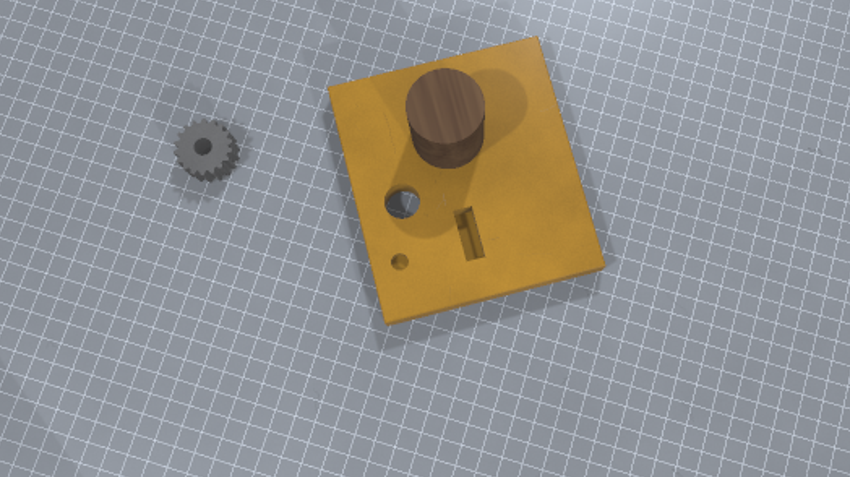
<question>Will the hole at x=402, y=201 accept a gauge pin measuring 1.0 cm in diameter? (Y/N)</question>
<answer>Y.</answer>
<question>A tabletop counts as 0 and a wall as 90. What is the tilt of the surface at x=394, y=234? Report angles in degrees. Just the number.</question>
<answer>0</answer>
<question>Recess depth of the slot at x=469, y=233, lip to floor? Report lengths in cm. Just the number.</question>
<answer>0.8</answer>
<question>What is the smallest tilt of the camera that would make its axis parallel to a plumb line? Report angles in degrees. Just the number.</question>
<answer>13</answer>
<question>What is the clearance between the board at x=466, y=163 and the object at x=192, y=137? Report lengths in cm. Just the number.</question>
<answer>4.3</answer>
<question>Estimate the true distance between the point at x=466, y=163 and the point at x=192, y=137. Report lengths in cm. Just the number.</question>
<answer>11.4</answer>
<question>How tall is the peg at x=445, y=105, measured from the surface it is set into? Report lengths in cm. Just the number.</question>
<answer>3.1</answer>
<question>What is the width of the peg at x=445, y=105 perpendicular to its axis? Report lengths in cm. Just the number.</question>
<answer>3.0</answer>
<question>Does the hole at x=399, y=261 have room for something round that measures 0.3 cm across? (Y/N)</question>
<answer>Y.</answer>
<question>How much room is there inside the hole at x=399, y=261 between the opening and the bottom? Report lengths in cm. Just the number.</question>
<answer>0.4</answer>
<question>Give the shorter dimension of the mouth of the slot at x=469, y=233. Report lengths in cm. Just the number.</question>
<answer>0.8</answer>
